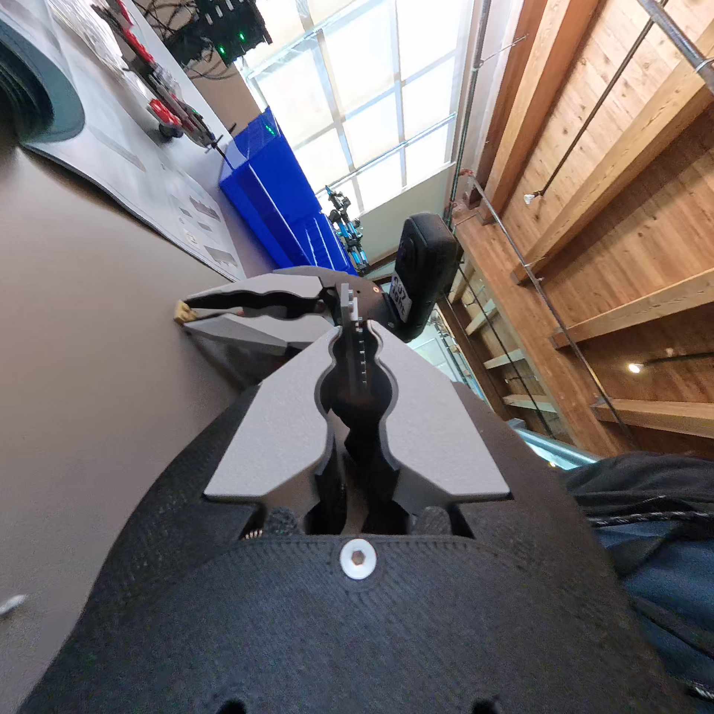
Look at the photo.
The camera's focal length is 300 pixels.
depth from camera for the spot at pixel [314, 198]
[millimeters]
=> 681 mm.
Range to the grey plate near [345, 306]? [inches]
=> 4.9 in.
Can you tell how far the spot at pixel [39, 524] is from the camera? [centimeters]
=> 8.8 cm.
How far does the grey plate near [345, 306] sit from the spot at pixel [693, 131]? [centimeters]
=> 351.7 cm.
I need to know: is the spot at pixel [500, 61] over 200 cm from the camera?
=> Yes.
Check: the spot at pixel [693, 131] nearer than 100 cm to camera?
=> No.
